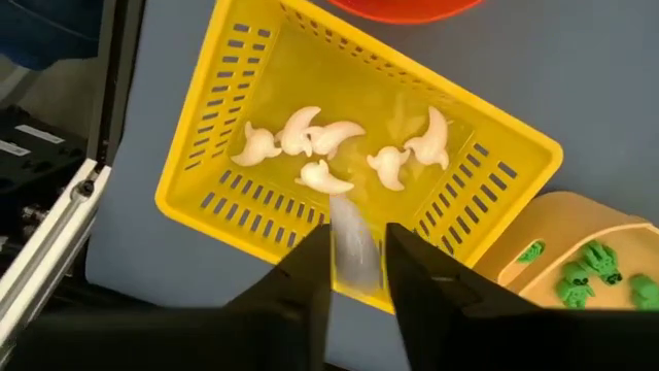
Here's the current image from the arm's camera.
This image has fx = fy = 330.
Q: Is the yellow slotted basket near 222,113 on the gripper's right or left side? Reply in plain English.
A: In the photo, the yellow slotted basket near 222,113 is found to the left of the gripper.
Q: Measured only along the gripper's pointing direction, how far away from the fingertips is the yellow slotted basket near 222,113? Roughly is fine. Reply in plain English.
A: The yellow slotted basket near 222,113 lies ahead of the gripper tips, along the gripper axis, by 0.07 m.
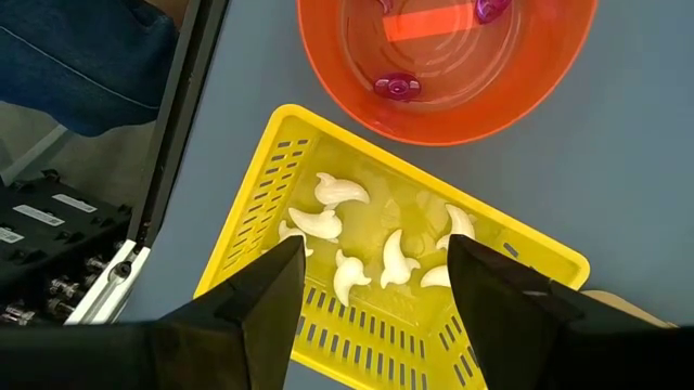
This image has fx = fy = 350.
Q: Is the yellow tray near 277,152 on the gripper's right or left side? Reply in plain English.
A: In the photo, the yellow tray near 277,152 is found to the left of the gripper.
Q: Measured only along the gripper's pointing direction, how far away from the fingertips is the yellow tray near 277,152? Roughly is fine. Reply in plain English.
A: The yellow tray near 277,152 lies ahead of the gripper tips, along the gripper axis, by 0.06 m.
